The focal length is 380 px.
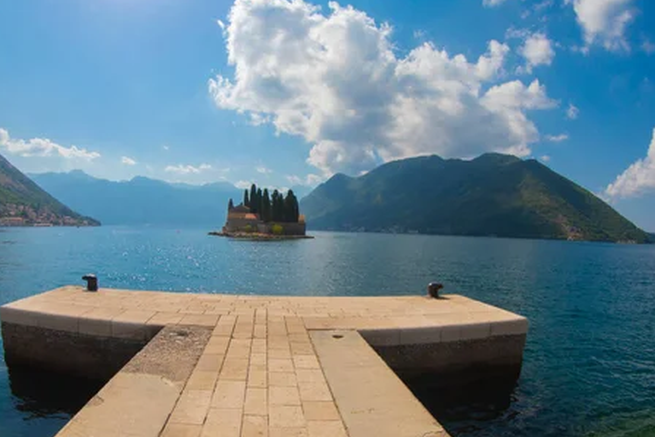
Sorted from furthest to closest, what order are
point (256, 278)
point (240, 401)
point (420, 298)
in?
point (256, 278)
point (420, 298)
point (240, 401)

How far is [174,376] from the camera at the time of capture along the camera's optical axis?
6.88m

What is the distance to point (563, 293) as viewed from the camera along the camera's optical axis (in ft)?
132

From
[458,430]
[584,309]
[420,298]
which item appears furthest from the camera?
[584,309]

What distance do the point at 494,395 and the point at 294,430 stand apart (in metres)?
9.24

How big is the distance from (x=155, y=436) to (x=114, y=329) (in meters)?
6.16

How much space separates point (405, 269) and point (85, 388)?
49.8 m

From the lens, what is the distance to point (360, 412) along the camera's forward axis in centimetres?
600

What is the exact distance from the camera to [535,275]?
5506cm

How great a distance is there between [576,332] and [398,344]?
1833cm

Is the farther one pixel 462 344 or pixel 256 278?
pixel 256 278

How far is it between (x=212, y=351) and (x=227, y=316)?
3.05 m

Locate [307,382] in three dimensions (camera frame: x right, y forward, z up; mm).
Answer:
(-394, 6976, -3078)

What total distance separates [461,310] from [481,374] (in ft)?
6.78

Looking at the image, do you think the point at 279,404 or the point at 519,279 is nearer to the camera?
the point at 279,404

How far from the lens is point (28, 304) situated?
10875 millimetres

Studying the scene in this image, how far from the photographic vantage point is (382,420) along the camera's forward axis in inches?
230

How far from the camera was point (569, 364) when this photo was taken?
1715cm

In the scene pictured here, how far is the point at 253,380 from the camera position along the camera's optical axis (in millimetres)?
6869

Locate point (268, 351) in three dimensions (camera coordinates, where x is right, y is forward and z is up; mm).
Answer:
(-1390, 8537, -3087)

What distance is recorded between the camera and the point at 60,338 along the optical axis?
10102mm

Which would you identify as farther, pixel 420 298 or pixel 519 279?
pixel 519 279

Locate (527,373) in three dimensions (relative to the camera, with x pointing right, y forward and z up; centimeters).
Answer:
(751, 1522, -599)
